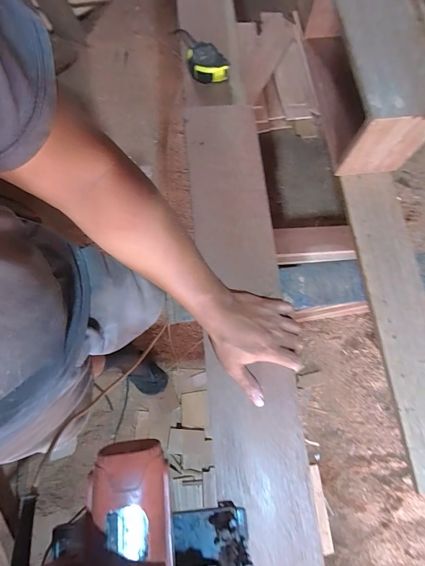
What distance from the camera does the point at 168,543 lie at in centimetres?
34.3

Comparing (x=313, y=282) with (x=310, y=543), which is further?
(x=313, y=282)

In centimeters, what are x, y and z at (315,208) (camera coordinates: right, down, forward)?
(47.6, -34.3, 135.0)

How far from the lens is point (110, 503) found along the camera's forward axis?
32.7 centimetres

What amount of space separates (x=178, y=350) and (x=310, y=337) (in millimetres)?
554

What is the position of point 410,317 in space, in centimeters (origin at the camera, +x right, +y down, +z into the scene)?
(34.3, 5.9, 50.6)

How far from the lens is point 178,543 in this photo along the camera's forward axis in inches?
15.92

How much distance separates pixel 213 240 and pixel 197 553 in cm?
43.5

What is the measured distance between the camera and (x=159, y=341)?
1.286 metres

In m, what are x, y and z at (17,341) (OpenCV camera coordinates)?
(-0.168, 0.050, 0.270)

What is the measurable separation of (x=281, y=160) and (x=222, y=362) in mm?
1287

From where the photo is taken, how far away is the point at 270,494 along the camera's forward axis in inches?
16.39

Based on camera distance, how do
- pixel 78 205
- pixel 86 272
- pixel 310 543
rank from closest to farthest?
pixel 78 205 → pixel 310 543 → pixel 86 272

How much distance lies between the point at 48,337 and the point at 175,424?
0.968 metres

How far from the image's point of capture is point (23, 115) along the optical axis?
19.9 cm

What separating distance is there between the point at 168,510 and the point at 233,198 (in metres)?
0.445

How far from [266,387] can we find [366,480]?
998 mm

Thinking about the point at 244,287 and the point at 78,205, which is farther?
the point at 244,287

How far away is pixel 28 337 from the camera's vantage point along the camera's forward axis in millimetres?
285

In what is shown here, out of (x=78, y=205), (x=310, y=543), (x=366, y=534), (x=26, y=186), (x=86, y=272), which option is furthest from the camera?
(x=366, y=534)

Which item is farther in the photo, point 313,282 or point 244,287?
point 313,282

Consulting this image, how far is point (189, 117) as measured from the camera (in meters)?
0.541

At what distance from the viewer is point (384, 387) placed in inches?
45.95
